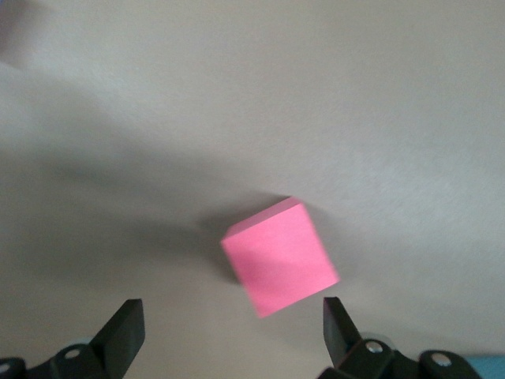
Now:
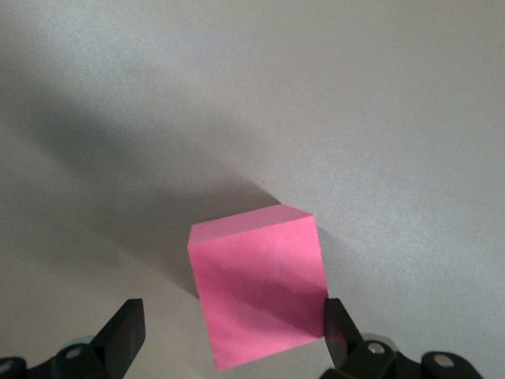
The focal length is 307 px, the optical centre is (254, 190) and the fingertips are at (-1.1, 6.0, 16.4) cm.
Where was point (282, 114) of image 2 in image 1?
[266, 123]
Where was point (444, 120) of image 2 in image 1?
[389, 91]
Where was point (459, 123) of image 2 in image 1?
[401, 90]
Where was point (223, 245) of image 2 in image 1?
[245, 236]
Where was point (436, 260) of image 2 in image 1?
[416, 197]
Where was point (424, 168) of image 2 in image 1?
[384, 131]
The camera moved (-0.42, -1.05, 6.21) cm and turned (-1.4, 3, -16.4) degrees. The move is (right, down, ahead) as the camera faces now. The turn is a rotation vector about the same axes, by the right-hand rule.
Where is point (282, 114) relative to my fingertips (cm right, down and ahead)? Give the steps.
Same point in image 1: (266, 123)
Lens distortion: small
Corrected for the turn = (266, 123) rotated by (1.4, -3, 16.4) degrees = (270, 119)
Shift in x = 270 − 282 = -12 px
Pixels from centre = 270 − 254 = 16 px
Depth = (focal length × move right − pixels from centre × move ahead) ÷ shift = (307 × (-0.42) − 16 × 6.21) ÷ (-12) = (-128.94 − 99.36) ÷ (-12) = -228.3 ÷ (-12) = 19.0 cm
Right of the camera = (x − centre x) × depth ÷ focal length = (282 − 254) × 19.0 ÷ 307 = 1.7 cm
Down from the camera = (y − centre y) × depth ÷ focal length = (114 − 190) × 19.0 ÷ 307 = -4.7 cm
Offset = (right, down, depth) − fingertips = (1.7, -4.7, 19.0) − (-1.1, 6.0, 16.4) = (2.8, -10.7, 2.6) cm
Between the fingers? no
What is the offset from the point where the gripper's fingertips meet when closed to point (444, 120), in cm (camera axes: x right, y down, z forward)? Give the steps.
Same point in image 1: (389, 91)
Lens distortion: small
Corrected for the turn = (389, 91) rotated by (1.4, -3, 16.4) degrees = (394, 125)
Shift in x = 394 − 444 = -50 px
Pixels from centre = 394 − 254 = 140 px
Depth = (focal length × move right − pixels from centre × move ahead) ÷ shift = (307 × (-0.42) − 140 × 6.21) ÷ (-50) = (-128.94 − 869.4) ÷ (-50) = -998.34 ÷ (-50) = 20.0 cm
Right of the camera ≈ 12.6 cm
Down from the camera ≈ -4.6 cm
Offset = (right, down, depth) − fingertips = (12.6, -4.6, 20.0) − (-1.1, 6.0, 16.4) = (13.7, -10.6, 3.6) cm
Between the fingers? no
